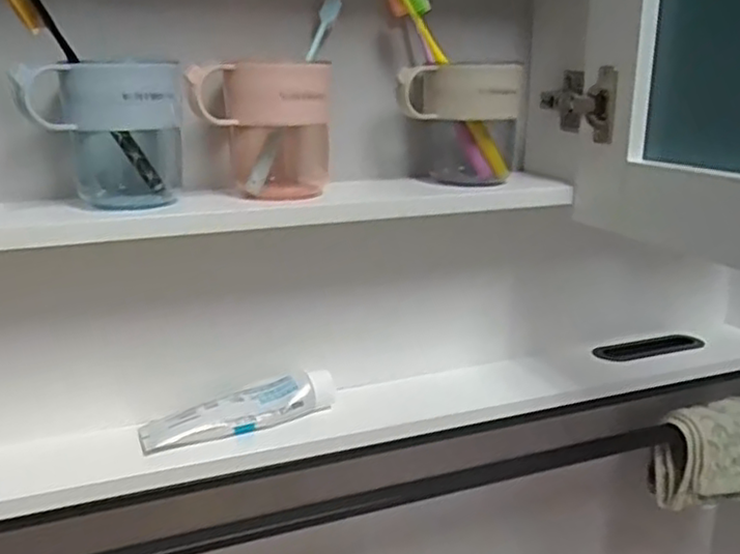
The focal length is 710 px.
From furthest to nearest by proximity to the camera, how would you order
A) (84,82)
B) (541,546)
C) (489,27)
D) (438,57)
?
(541,546), (489,27), (438,57), (84,82)

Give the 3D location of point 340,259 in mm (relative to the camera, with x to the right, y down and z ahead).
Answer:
(-30, -18, 723)

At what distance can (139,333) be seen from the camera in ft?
2.272

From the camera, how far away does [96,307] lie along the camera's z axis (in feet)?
2.194

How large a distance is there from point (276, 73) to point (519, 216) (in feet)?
0.867

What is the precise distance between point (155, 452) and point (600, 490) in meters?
0.643

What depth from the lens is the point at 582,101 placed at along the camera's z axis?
1.985 ft

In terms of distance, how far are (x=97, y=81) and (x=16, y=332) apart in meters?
0.276

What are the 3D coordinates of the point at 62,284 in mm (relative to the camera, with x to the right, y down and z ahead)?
(-285, 7, 651)

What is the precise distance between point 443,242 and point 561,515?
0.465 m

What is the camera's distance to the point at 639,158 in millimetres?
561

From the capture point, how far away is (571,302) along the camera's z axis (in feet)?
2.966

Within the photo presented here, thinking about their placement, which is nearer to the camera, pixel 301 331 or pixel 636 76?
pixel 636 76

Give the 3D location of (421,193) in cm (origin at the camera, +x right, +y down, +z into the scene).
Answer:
(4.7, -7.8, 66.5)

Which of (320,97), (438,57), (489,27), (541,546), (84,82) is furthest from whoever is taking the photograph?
(541,546)

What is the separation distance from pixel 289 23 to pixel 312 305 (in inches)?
11.04

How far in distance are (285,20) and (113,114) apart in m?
0.199

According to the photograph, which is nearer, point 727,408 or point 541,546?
point 727,408

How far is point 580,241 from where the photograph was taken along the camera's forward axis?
64.6cm

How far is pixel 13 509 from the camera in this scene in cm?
50.1

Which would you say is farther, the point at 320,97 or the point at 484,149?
the point at 484,149

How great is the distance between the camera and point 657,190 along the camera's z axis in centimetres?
55.3

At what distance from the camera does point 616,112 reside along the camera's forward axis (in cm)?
56.8
